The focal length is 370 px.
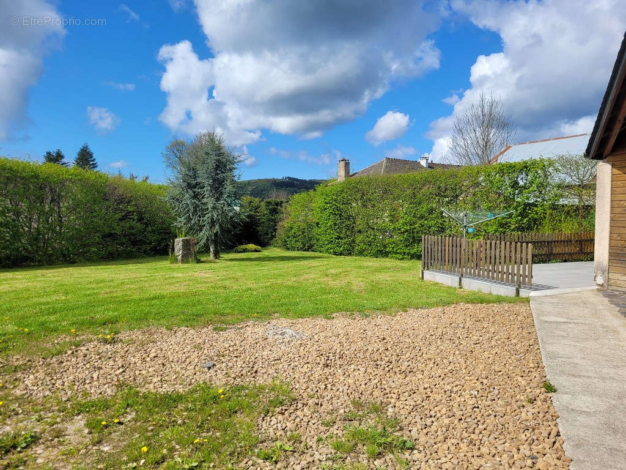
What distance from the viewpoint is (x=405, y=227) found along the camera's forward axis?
15.6 meters

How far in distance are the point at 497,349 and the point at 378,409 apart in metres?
2.24

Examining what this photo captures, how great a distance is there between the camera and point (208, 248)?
18828mm

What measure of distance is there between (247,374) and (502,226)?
40.7 feet

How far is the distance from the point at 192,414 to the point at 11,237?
1503 cm

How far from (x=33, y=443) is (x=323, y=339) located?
128 inches

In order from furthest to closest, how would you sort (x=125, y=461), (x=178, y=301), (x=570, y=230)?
1. (x=570, y=230)
2. (x=178, y=301)
3. (x=125, y=461)

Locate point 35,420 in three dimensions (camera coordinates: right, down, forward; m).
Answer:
(-2.44, 1.62, 3.22)

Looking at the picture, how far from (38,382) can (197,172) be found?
41.1 ft

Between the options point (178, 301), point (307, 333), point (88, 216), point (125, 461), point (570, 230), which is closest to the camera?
point (125, 461)

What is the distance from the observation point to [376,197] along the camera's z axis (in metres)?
17.1

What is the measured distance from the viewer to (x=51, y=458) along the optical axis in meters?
2.71

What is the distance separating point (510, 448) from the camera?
268 centimetres

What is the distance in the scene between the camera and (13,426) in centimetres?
312

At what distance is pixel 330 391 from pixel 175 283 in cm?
721

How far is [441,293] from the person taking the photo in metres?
8.34

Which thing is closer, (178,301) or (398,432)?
(398,432)

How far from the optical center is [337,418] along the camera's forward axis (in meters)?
3.20

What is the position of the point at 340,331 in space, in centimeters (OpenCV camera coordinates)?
(42, 145, 548)

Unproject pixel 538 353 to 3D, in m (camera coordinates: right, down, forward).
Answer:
(2.76, 1.45, 4.50)

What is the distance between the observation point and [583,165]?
15109 mm

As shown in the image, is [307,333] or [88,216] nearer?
[307,333]

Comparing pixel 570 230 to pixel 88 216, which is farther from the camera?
pixel 88 216
